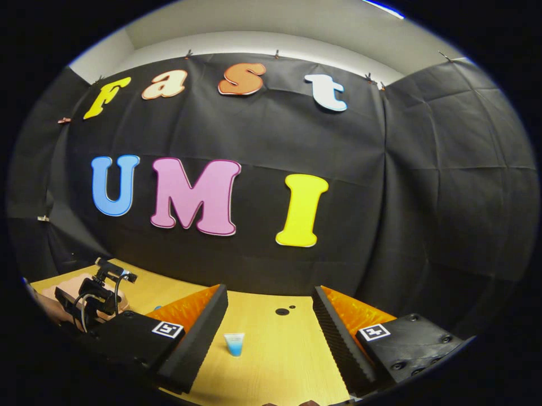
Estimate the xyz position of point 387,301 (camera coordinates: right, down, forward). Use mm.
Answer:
(492, 469, 532)

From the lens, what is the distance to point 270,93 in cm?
62.1

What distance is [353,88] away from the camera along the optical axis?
65.9 cm

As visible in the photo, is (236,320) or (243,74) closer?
(236,320)

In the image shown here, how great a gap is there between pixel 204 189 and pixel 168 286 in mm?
515

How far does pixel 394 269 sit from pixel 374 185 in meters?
0.410

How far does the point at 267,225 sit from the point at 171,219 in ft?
1.233

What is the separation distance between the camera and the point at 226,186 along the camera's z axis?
626 mm

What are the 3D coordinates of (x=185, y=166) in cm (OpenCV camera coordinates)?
(-32.0, -15.9, 61.2)

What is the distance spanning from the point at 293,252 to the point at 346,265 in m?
0.259

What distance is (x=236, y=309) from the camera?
0.565 m

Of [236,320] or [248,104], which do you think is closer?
[236,320]

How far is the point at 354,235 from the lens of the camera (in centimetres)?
67.7

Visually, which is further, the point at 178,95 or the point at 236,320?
the point at 178,95

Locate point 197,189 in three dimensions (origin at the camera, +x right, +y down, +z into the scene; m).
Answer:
(-0.268, -0.056, 0.619)

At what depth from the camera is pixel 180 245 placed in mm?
641

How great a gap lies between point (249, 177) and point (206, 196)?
0.565 ft

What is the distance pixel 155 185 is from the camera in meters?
0.610

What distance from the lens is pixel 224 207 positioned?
0.631 metres

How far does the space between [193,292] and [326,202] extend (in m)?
0.693

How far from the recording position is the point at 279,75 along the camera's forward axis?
616 mm
